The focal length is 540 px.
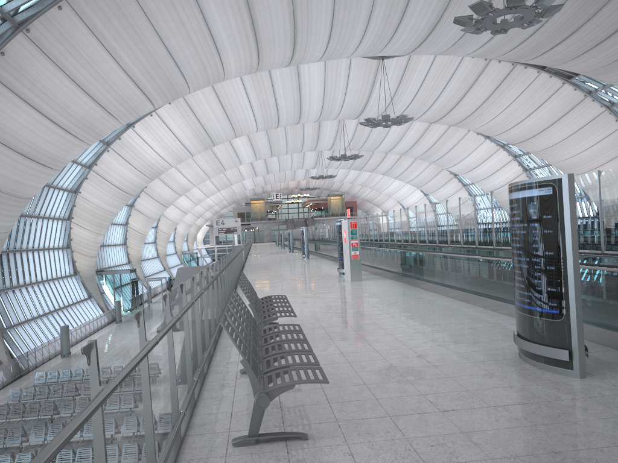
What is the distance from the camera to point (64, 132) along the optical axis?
26087 mm

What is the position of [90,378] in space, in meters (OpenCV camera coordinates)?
(-0.92, 0.62, 2.25)

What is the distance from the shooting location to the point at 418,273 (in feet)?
43.6

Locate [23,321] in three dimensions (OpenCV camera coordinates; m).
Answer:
(-16.93, 5.36, 31.78)

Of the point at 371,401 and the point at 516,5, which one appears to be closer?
the point at 371,401

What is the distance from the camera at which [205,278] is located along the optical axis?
755 cm

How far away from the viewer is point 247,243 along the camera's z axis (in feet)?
169

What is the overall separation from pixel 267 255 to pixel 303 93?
43.9 feet

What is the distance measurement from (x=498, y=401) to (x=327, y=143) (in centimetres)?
6109

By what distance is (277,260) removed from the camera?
31213mm

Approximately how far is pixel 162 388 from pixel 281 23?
24.6 meters

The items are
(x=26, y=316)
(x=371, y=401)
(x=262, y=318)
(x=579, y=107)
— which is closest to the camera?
(x=371, y=401)

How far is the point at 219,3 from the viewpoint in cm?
2352

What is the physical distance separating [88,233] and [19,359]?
58.7 ft

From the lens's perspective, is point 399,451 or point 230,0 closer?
point 399,451

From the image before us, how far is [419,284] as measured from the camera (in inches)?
509

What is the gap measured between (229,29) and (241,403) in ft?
76.6

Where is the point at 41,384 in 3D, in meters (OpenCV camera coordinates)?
(-0.88, 0.51, 1.76)

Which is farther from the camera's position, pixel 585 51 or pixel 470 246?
pixel 585 51

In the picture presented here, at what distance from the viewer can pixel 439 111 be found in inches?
1857

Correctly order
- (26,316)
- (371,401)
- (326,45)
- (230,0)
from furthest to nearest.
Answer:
1. (26,316)
2. (326,45)
3. (230,0)
4. (371,401)

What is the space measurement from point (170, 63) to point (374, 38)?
36.2 feet

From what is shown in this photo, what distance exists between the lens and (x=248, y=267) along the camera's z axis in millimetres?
26106
